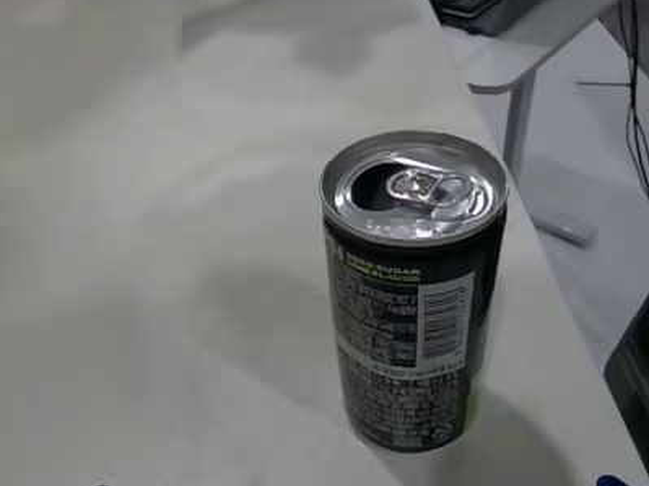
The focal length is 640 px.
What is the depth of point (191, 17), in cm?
51.8
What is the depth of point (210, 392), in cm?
26.0
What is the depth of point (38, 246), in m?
0.33
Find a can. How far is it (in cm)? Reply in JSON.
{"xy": [412, 246], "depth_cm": 16.1}
